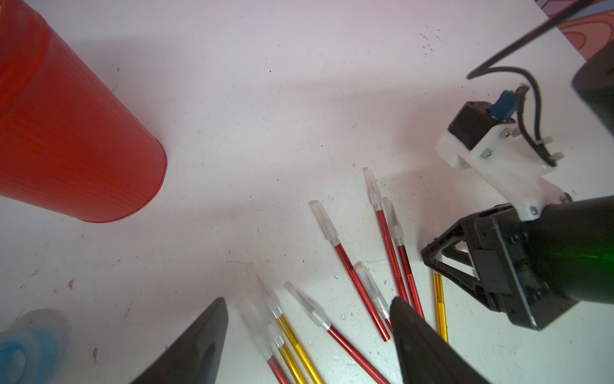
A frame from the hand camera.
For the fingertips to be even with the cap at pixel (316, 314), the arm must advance 2.6 inches.
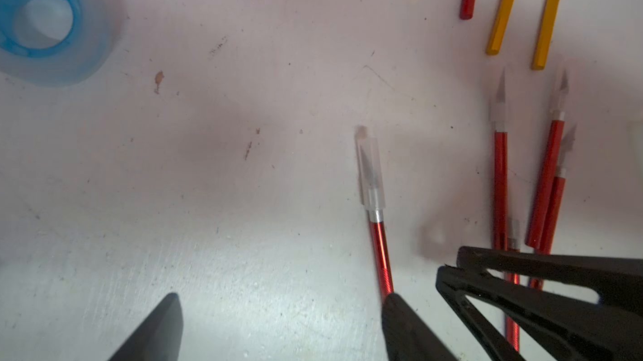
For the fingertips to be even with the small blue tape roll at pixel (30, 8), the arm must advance 3.2 inches.
